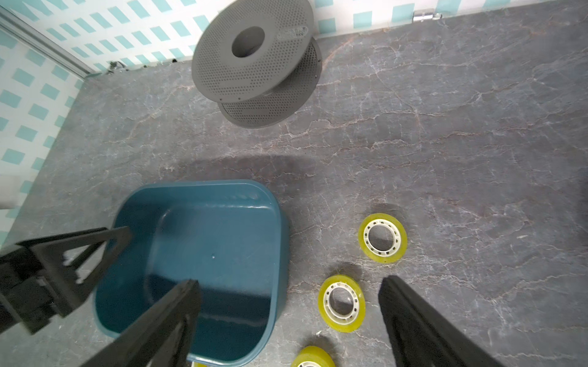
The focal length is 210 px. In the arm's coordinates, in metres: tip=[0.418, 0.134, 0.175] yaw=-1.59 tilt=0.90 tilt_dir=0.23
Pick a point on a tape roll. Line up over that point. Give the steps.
Tape roll: at (378, 219)
Spot straight below the gripper: (329, 281)
Error right in the picture ≈ 0.058 m
Error up in the picture ≈ 0.059 m
Picture right, in the arm's axes = (cos(yaw), sin(yaw)) = (cos(-1.59), sin(-1.59)) = (-0.019, -1.000)
Picture up, in the arm's axes = (-sin(yaw), cos(yaw)) = (1.000, -0.019)
Move = error right · picture right + error up · picture up = 0.058 · (-0.019, -1.000) + 0.059 · (1.000, -0.019) = (0.058, -0.059) m
Goal = tip + move = (0.418, 0.134) + (0.058, -0.059) = (0.476, 0.075) m
Distance to move = √(0.058² + (-0.059)²) = 0.083 m
Lined up before the move (within 0.02 m)? 0.083 ≥ 0.02, so no
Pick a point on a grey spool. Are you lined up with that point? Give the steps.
Grey spool: at (262, 111)
Spot straight below the gripper: (329, 281)
Error right in the picture ≈ -0.094 m
Error up in the picture ≈ 0.234 m
Picture right, in the arm's axes = (cos(yaw), sin(yaw)) = (cos(-1.59), sin(-1.59)) = (-0.019, -1.000)
Picture up, in the arm's axes = (-sin(yaw), cos(yaw)) = (1.000, -0.019)
Move = error right · picture right + error up · picture up = -0.094 · (-0.019, -1.000) + 0.234 · (1.000, -0.019) = (0.236, 0.090) m
Goal = tip + move = (0.418, 0.134) + (0.236, 0.090) = (0.654, 0.224) m
Distance to move = √(0.236² + 0.090²) = 0.253 m
Lined up (within 0.02 m)? 0.253 ≥ 0.02, so no
